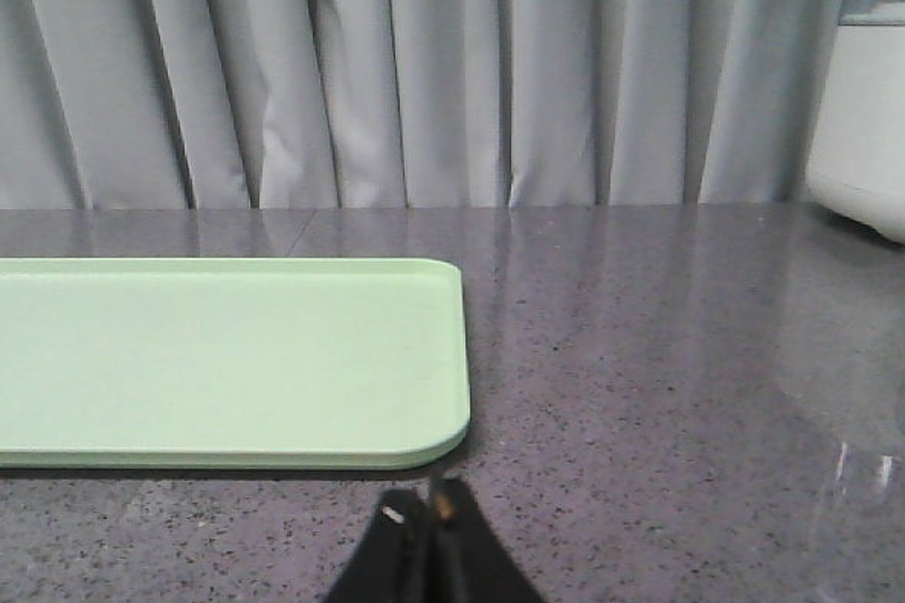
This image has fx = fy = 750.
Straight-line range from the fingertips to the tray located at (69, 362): 338 mm.
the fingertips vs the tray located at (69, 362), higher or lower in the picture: Lower.
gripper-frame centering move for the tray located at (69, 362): Left 186 mm, down 82 mm.
